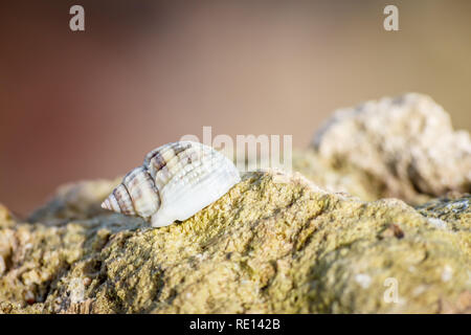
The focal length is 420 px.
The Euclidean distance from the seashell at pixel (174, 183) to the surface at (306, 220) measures 0.020 m.
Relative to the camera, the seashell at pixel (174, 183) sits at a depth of 0.064 m.
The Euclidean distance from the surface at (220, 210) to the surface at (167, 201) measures 0.008 m.
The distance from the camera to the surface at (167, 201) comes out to 0.063 m.
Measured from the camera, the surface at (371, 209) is 0.058 m away.
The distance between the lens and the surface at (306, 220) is 0.059 m.
